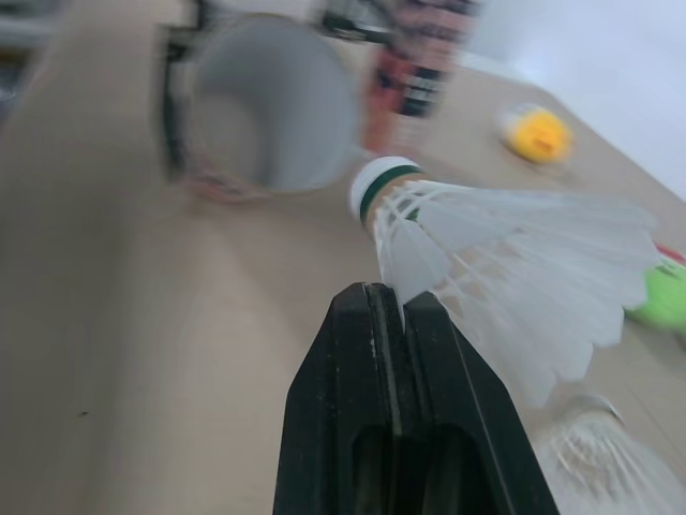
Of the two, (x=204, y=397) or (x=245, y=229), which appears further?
(x=245, y=229)

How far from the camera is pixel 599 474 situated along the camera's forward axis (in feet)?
0.707

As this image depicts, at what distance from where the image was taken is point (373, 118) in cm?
36.9

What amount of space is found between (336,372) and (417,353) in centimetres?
1.3

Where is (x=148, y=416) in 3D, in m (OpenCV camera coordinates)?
(-0.083, 0.067, 0.177)

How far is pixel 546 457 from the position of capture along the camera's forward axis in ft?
0.699

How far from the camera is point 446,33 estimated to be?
13.24 inches

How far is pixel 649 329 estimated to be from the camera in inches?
12.74

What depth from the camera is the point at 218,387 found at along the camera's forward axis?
195 mm

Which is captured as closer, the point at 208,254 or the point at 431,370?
the point at 431,370

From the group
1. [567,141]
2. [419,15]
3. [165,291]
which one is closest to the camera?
[165,291]

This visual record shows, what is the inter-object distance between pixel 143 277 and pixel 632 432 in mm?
292

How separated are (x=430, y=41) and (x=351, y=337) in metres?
0.331

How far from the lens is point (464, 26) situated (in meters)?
0.351

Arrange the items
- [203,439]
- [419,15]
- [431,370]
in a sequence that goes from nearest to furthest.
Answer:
1. [431,370]
2. [203,439]
3. [419,15]

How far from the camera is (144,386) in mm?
186

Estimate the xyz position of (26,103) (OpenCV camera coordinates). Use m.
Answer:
(-0.239, -0.116, 0.314)

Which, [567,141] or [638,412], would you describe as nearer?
[638,412]

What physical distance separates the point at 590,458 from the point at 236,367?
191 mm

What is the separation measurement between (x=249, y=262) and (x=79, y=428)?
0.397 feet

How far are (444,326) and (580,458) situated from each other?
0.205 m

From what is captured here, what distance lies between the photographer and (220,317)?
223 mm

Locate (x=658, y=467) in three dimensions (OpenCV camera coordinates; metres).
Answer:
(0.173, 0.115, 0.230)
